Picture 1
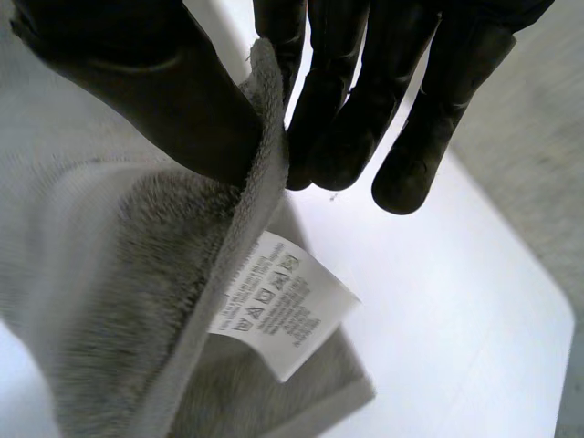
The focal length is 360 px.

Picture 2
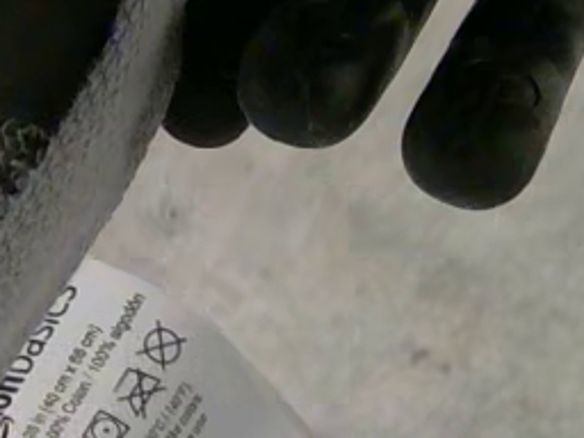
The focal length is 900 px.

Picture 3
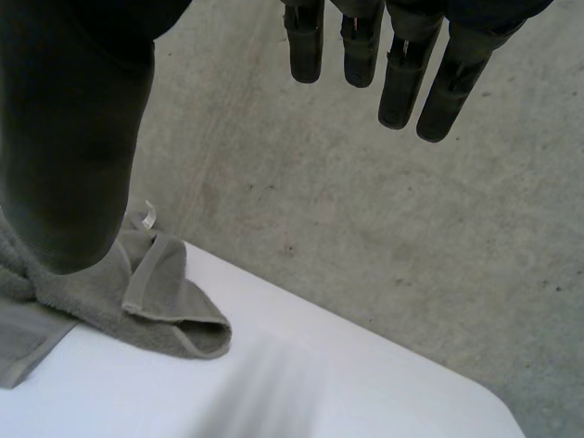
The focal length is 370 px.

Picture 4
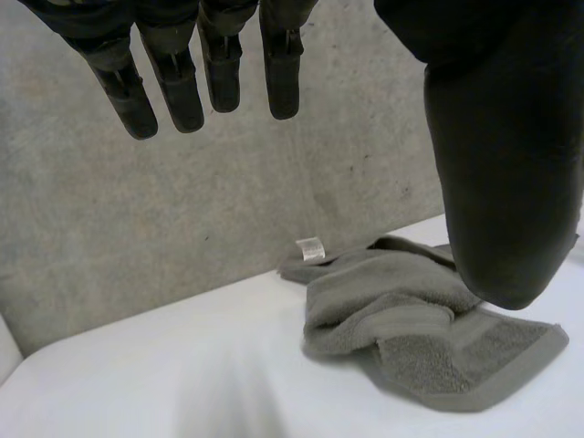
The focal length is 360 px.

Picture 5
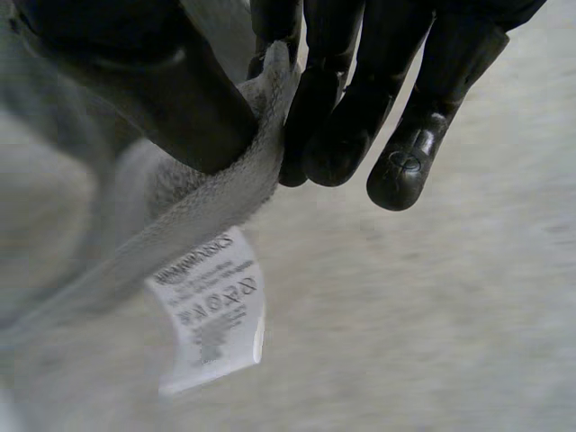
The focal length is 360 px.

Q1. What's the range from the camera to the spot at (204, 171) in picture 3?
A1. 689 mm.

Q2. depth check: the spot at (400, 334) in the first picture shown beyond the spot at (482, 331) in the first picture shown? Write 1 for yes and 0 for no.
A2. 0

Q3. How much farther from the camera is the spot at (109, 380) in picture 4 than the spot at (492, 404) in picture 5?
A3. 126 mm.

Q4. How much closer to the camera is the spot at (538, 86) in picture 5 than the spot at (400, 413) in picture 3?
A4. 129 mm.

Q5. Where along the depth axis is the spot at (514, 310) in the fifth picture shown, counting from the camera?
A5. 350 mm.

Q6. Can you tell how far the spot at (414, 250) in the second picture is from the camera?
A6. 617 mm.

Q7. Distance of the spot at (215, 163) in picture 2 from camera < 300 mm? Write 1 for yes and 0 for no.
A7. 0

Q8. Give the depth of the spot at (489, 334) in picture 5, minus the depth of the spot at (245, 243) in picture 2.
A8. -296 mm.

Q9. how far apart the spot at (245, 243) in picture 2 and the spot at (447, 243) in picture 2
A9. 142 mm.

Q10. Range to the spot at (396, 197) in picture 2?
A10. 617 mm.

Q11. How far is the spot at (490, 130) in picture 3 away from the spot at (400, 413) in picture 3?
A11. 444 mm.

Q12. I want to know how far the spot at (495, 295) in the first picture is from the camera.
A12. 530 mm.

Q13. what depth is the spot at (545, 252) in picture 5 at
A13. 346 mm.

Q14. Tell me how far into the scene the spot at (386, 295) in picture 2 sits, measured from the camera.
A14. 626 mm.

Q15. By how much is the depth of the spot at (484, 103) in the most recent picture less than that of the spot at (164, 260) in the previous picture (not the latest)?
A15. 322 mm.

